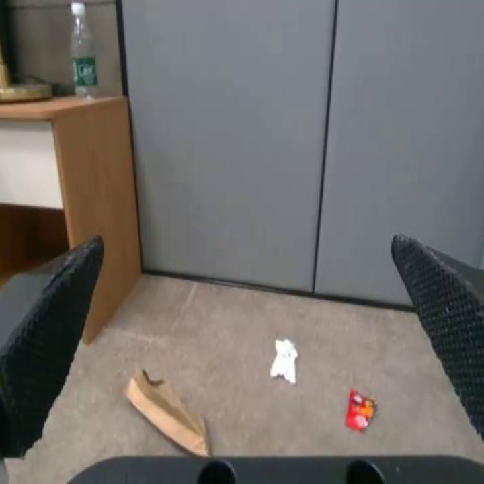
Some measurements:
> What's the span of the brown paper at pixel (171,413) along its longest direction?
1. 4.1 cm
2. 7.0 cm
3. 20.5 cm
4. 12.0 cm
3.
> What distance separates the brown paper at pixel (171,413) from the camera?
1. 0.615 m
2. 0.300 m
1.
